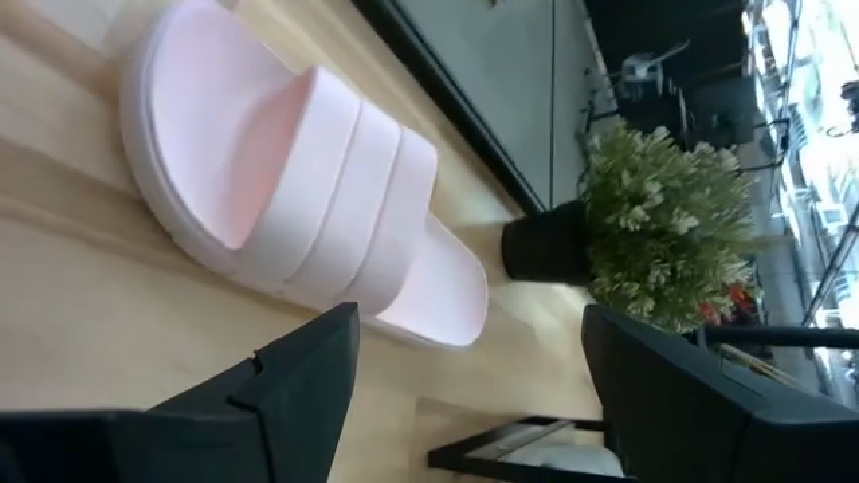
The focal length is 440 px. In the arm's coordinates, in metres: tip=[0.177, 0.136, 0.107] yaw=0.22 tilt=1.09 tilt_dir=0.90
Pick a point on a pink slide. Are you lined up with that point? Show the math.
Pink slide: pixel (285, 176)
Where the gripper would land if lowered straight down: (218, 333)
Error right in the picture ≈ -0.006 m, ignoring height (the point only appears right of the landing spot because of the viewpoint)
Error up in the picture ≈ 0.055 m
Picture right, in the arm's axes = (cos(yaw), sin(yaw)) = (cos(0.22), sin(0.22)) = (0.976, 0.218)
Picture up, in the arm's axes = (-sin(yaw), cos(yaw)) = (-0.218, 0.976)
Move = error right × picture right + error up × picture up = -0.006 × (0.976, 0.218) + 0.055 × (-0.218, 0.976) = (-0.018, 0.052) m
Goal = tip + move = (0.177, 0.136) + (-0.018, 0.052) = (0.159, 0.188) m
Length of the move = √((-0.018)² + 0.052²) = 0.055 m
Lined up (within 0.02 m)? 0.055 ≥ 0.02, so no
